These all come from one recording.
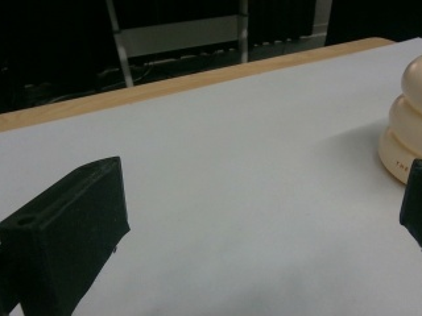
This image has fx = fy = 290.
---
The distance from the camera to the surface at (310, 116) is 0.3 m.
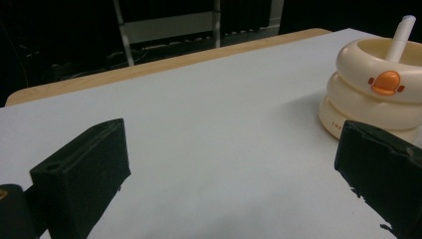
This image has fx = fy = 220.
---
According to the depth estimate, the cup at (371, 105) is 0.2 m from the camera.
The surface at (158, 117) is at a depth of 0.3 m.
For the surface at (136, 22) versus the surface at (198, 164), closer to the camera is the surface at (198, 164).
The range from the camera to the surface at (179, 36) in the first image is 1.7 m.
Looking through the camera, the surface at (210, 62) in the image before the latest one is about 2.2 m away.
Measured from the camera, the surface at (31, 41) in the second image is 1.5 m away.
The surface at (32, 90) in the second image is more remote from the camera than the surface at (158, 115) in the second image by 0.1 m.
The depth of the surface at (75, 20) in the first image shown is 1.5 m.
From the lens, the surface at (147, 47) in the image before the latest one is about 1.7 m away.
